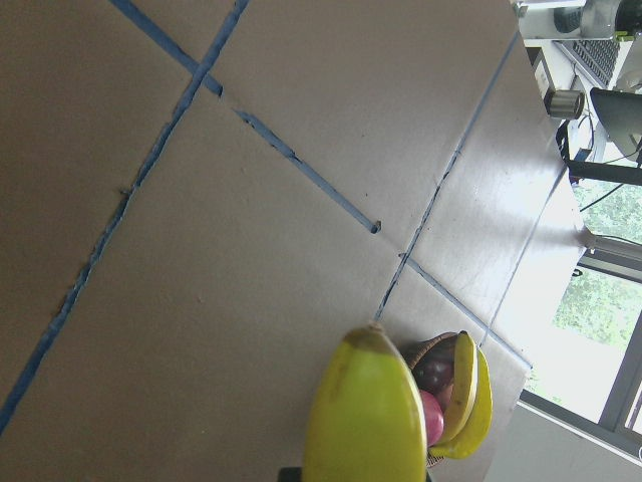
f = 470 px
Q1. Estimate the camera's range to point (202, 168).
Options: 0.195 metres | 0.400 metres | 0.820 metres | 0.095 metres
A1. 0.400 metres

Q2. Estimate the camera's range to point (522, 21).
Options: 0.857 metres | 0.429 metres
A2. 0.857 metres

Q3. Estimate the camera's range to point (94, 82).
Options: 0.208 metres | 0.324 metres | 0.134 metres
A3. 0.324 metres

